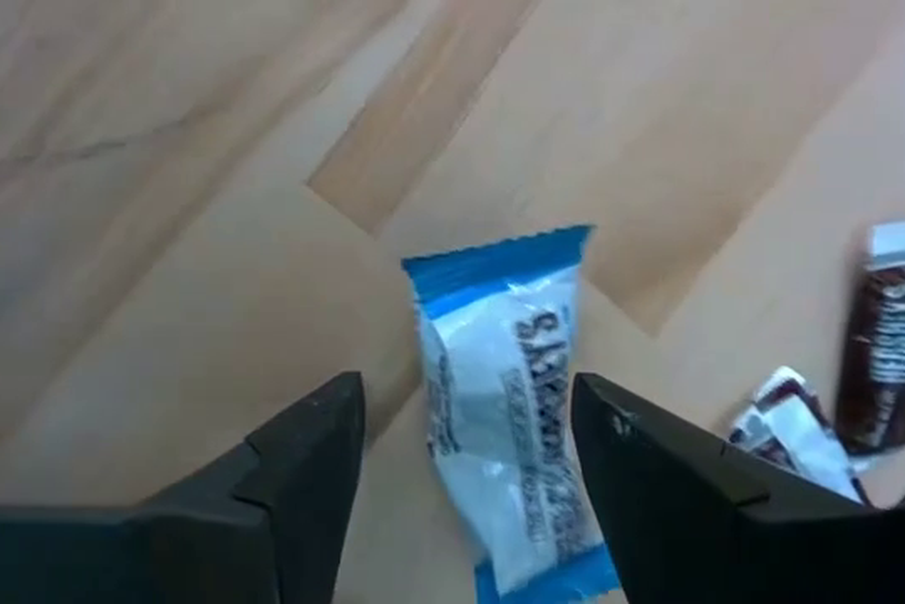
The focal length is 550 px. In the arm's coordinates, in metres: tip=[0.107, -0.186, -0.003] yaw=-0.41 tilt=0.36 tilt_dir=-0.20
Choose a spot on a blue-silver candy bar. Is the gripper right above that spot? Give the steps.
Blue-silver candy bar: at (505, 418)
Going straight down, the gripper lands at: (474, 401)
Error right in the picture ≈ 0.002 m
Error up in the picture ≈ 0.000 m
Picture right, in the arm's axes = (cos(yaw), sin(yaw)) = (cos(-0.41), sin(-0.41)) = (0.917, -0.399)
Picture up, in the arm's axes = (-sin(yaw), cos(yaw)) = (0.399, 0.917)
Move = error right × picture right + error up × picture up = 0.002 × (0.917, -0.399) + 0.000 × (0.399, 0.917) = (0.002, -0.001) m
Goal = tip + move = (0.107, -0.186) + (0.002, -0.001) = (0.109, -0.187) m
Length of the move = √(0.002² + (-0.001)²) = 0.002 m
Lined up (within 0.02 m)? 0.002 < 0.02, so yes
